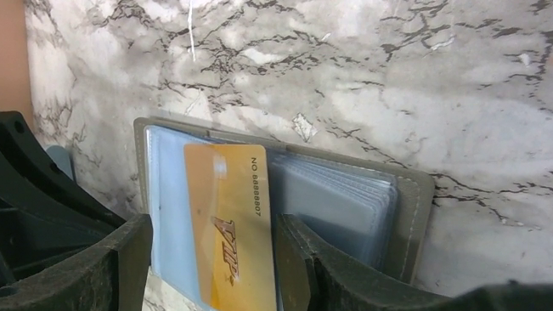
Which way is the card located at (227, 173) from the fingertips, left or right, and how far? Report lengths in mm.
5 mm to the right

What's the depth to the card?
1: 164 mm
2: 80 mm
1

